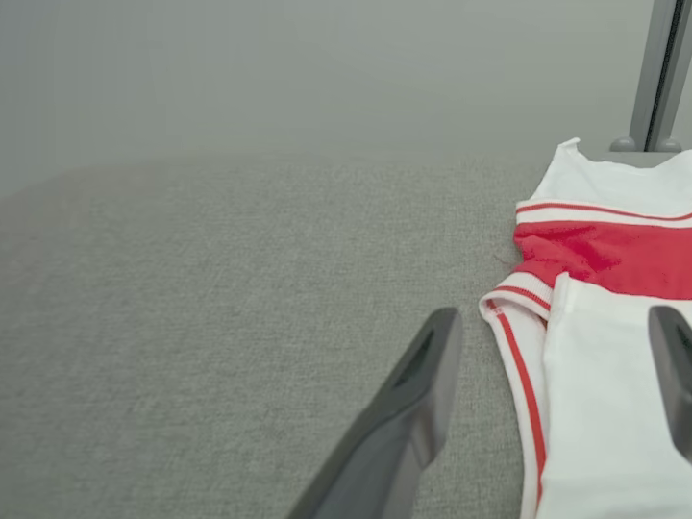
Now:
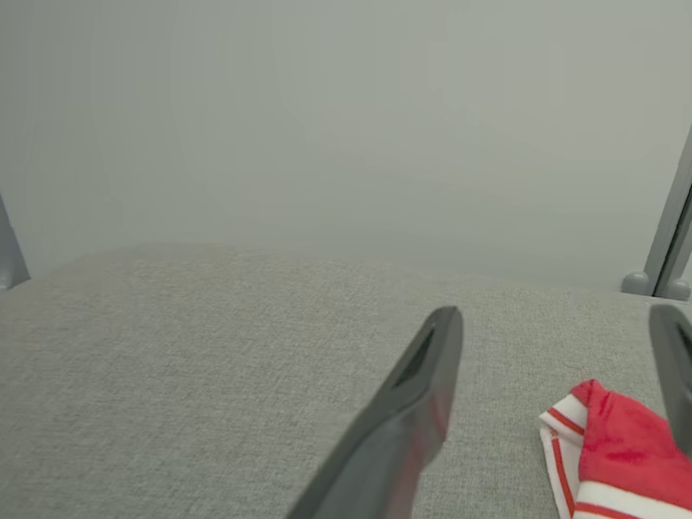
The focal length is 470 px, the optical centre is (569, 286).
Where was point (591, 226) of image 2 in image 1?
[566, 89]
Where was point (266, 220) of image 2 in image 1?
[219, 133]
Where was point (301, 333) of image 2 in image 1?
[240, 224]
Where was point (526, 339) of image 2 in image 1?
[488, 202]
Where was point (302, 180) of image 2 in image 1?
[243, 81]
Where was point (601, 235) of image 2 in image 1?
[578, 98]
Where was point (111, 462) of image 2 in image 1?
[52, 373]
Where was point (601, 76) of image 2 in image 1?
out of view
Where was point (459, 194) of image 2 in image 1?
[416, 72]
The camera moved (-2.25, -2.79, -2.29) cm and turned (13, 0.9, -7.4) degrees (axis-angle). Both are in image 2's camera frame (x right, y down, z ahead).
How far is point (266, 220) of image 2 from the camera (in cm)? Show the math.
Match in image 1: (219, 133)
Lens distortion: too large to triangulate
Depth ≈ 65.7 cm
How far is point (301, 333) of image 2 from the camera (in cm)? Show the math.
Match in image 1: (240, 224)
Lens distortion: too large to triangulate
Depth ≈ 27.5 cm
